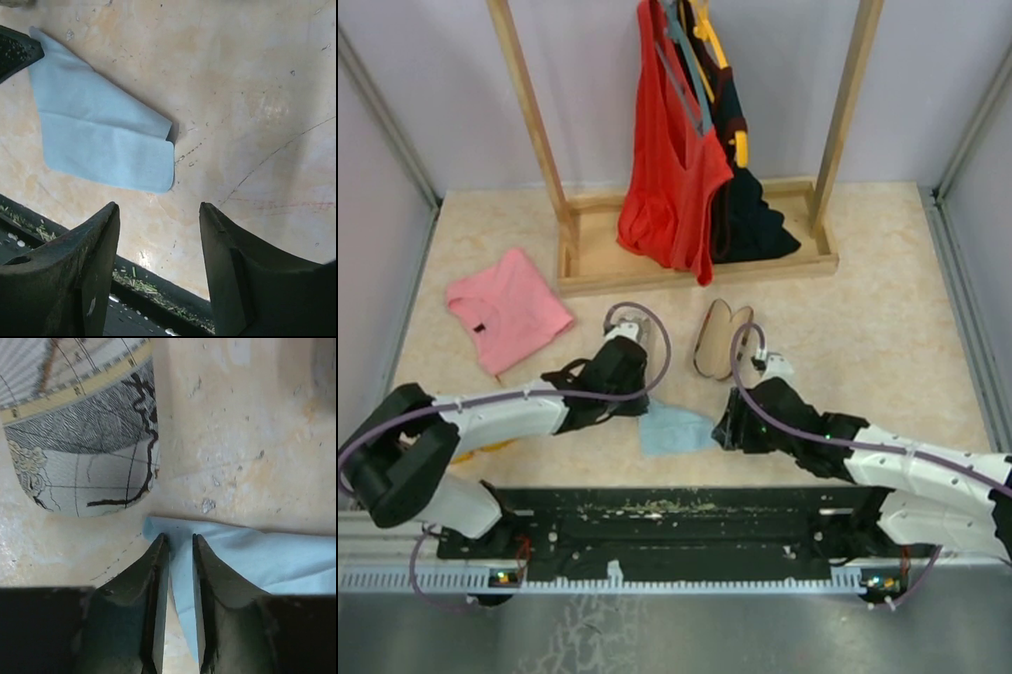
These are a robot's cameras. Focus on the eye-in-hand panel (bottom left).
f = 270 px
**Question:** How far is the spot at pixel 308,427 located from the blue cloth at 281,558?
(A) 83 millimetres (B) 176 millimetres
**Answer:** A

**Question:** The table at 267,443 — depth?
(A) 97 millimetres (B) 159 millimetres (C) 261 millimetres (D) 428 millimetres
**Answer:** B

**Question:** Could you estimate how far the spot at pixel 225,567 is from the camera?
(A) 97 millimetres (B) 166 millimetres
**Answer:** A

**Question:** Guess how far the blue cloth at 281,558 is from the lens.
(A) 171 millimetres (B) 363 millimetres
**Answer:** A

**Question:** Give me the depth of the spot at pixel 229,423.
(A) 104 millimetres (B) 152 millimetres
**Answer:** B

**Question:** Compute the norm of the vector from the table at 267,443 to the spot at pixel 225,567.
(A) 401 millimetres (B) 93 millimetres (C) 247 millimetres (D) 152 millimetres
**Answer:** B

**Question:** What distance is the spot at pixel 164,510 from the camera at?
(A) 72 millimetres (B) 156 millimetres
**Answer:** B

